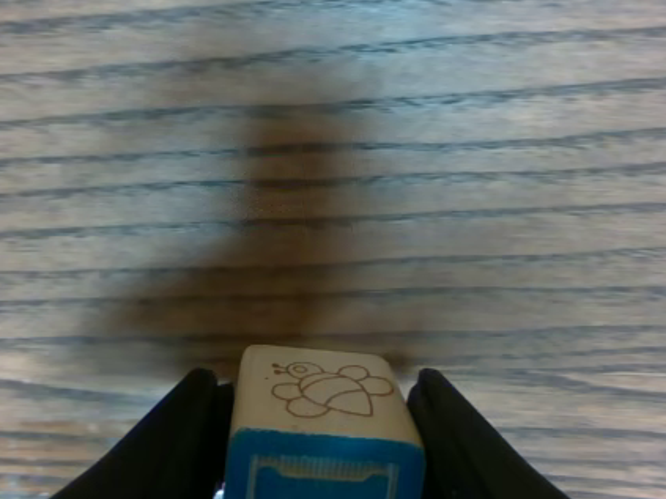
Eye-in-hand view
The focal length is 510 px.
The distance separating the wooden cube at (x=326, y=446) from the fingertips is 0.023 m.
